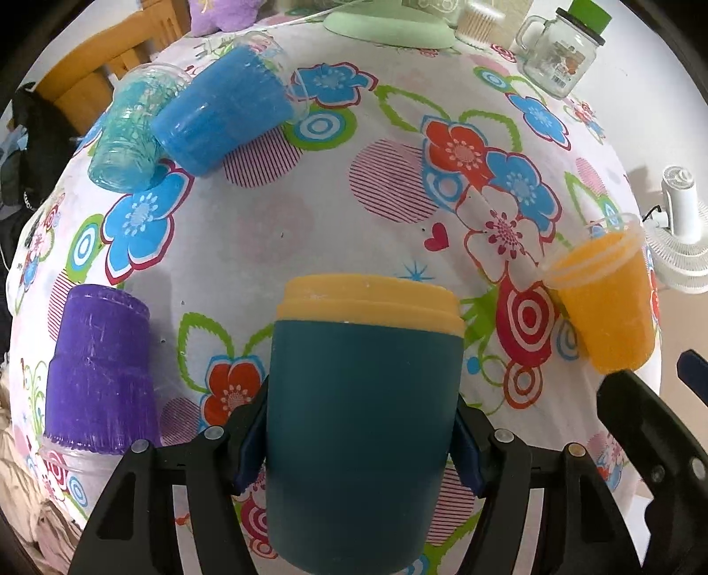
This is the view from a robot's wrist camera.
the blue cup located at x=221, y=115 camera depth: 4 inches.
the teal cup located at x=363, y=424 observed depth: 3 inches.
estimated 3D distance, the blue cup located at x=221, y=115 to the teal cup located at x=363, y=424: 6 inches.
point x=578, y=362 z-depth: 5 inches.
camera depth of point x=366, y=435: 3 inches.
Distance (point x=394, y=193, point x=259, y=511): 8 inches.
